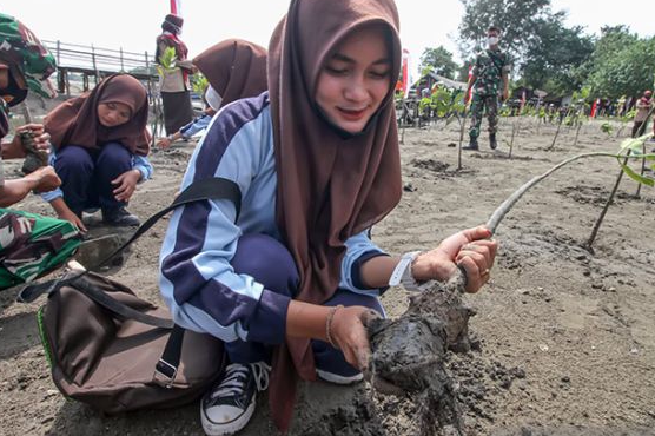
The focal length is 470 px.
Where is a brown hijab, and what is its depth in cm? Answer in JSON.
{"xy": [324, 153], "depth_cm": 92.6}
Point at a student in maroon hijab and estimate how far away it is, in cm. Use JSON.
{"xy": [302, 206], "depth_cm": 91.2}
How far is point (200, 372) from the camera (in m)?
0.944
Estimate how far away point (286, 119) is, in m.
0.870
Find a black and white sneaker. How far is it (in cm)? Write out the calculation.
Location: (233, 398)
Edges: (207, 435), (259, 362)
Size in pixels = √((259 − 207)² + (435 − 362)²) = 90 px
Actual size ≈ 18.0 cm
Depth = focal length × actual size / size in pixels = 470 × 18.0 / 90 = 94.0 cm
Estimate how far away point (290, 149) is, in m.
0.868
